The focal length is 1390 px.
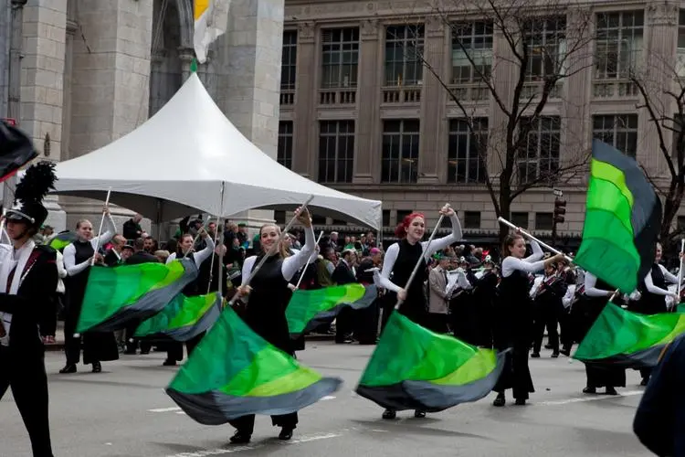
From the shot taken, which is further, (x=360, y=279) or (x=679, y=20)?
(x=679, y=20)

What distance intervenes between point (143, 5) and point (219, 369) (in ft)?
63.7

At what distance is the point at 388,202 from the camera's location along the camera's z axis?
5441 cm

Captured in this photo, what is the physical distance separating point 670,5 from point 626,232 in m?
39.9

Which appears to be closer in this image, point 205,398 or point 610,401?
point 205,398

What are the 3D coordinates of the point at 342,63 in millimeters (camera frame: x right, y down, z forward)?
(18, -6554, 55312)

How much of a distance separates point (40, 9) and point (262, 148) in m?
8.22

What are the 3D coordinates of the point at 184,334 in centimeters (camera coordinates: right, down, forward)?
(-189, 127, 1661)

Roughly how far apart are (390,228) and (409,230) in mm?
39713

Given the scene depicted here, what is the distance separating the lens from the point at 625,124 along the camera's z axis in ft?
162

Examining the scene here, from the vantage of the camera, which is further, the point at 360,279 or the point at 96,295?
the point at 360,279

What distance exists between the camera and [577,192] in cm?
5038

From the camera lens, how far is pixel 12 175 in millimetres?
9227

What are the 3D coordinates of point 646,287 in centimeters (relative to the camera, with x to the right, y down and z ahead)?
(379, 74, 1738)

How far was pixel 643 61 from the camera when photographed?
48.4m

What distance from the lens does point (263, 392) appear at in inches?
406

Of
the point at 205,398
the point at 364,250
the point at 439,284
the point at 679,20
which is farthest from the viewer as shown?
the point at 679,20

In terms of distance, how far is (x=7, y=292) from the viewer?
27.4 ft

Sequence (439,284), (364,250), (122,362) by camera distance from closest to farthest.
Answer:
1. (122,362)
2. (439,284)
3. (364,250)

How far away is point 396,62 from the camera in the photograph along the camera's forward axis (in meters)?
54.1

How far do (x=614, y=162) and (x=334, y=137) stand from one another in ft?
148

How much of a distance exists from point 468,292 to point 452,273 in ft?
2.72

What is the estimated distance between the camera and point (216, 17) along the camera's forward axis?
3195 centimetres
